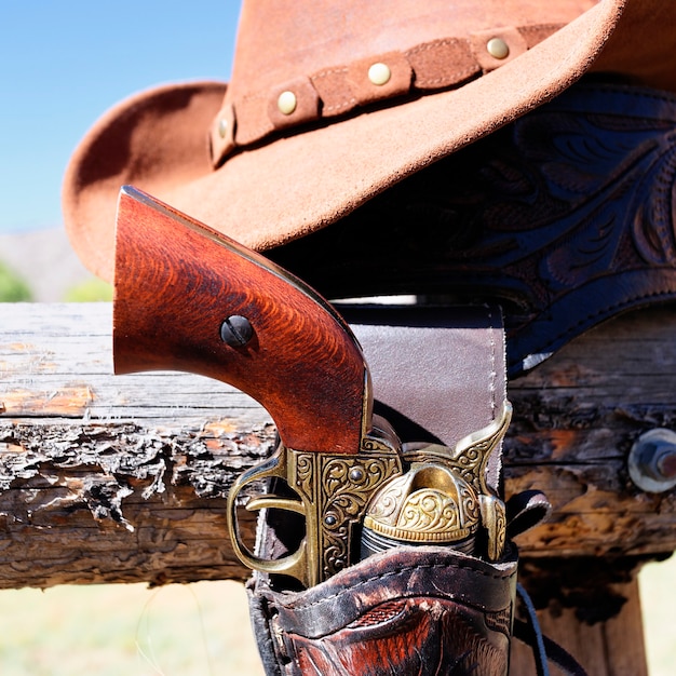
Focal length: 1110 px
- Camera-to-wooden revolver grip range (centimeters)? Just the number.
= 38.3
- Can you estimate how far the wooden revolver grip at 217,291 is from the revolver at 298,393 (centimeters)? Just the number.
= 4.9
- Need the farther of the point at 604,488 and the trigger from the camera.
= point at 604,488
- Is the trigger guard less than 70 centimetres out from the lens? (Y/N)
= Y
- What's nearer the camera in this picture, the revolver or the point at 550,541?
= revolver
- What's the camera depth reading for the point at 489,109 (centimeters)? Just the number.
= 43.8
